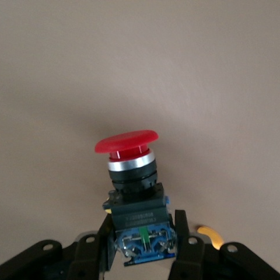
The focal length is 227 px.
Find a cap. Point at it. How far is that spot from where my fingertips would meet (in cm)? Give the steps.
Where the fingertips would meet: at (149, 222), depth ≈ 16.4 cm
Cap: at (126, 142), depth ≈ 13.7 cm
Forward = object depth - fingertip depth = 13.7 - 16.4 = -2.7 cm
Right of the fingertips ≈ -1.1 cm
Down from the fingertips ≈ -5.9 cm
Total distance = sqrt(forward^2 + right^2 + down^2) = sqrt((-2.7)^2 + (-1.1)^2 + (-5.9)^2) = 6.6 cm
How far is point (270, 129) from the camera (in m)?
0.301
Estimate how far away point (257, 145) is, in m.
0.304
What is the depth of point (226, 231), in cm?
32.6
